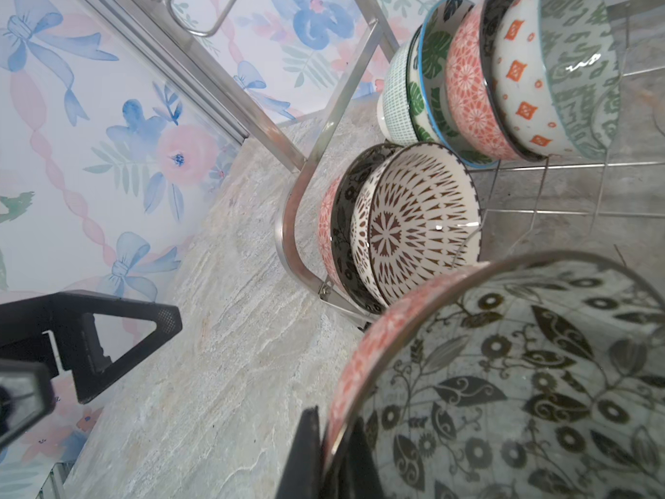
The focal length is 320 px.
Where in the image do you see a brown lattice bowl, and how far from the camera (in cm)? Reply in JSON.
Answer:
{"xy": [420, 224], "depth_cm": 26.7}

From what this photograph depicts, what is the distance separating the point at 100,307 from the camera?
19.7cm

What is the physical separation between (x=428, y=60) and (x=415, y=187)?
86 millimetres

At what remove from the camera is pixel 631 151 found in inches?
10.15

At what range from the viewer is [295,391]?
13.76 inches

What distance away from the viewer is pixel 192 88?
71.8 cm

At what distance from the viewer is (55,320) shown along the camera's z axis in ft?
0.648

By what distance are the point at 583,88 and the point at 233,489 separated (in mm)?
466

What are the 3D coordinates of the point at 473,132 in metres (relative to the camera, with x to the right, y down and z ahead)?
(0.098, -0.077, 0.225)

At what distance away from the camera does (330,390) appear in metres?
0.325

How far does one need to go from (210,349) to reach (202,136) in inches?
19.93

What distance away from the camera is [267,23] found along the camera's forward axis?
52.2cm

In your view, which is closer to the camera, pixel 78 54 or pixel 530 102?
pixel 530 102

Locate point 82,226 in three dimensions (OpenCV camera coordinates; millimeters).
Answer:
(-469, -41, 606)

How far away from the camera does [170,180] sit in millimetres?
721

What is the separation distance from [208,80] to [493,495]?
239 mm

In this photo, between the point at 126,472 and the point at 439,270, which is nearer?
the point at 439,270
